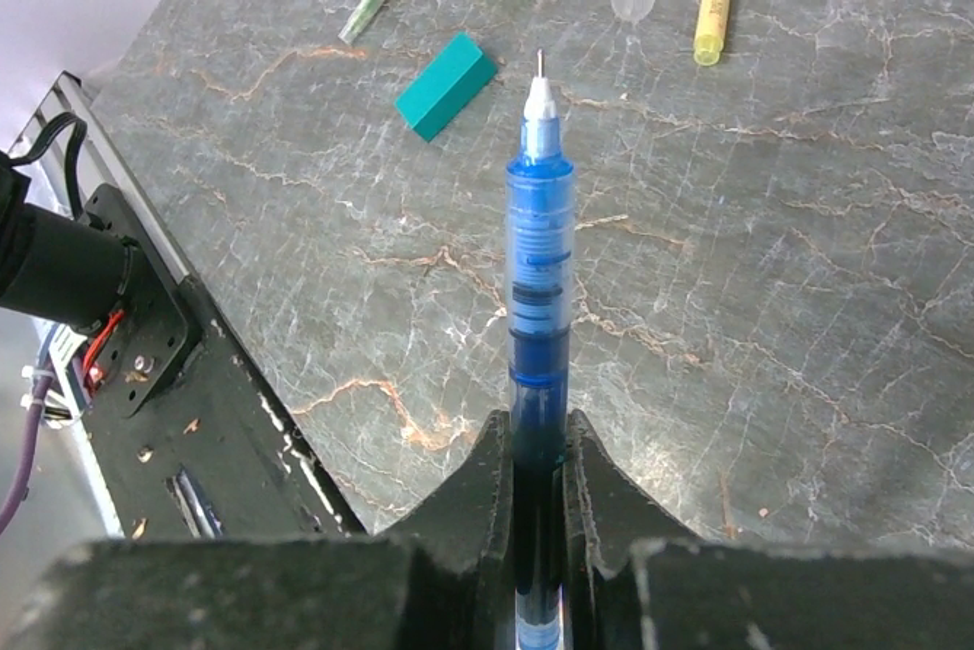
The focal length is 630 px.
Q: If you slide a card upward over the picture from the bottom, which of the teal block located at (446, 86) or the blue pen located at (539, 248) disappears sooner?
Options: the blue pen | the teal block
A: the blue pen
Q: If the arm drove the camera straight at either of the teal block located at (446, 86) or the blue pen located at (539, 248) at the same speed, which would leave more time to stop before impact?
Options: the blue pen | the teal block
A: the teal block
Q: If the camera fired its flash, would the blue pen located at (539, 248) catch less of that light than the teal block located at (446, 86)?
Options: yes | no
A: no
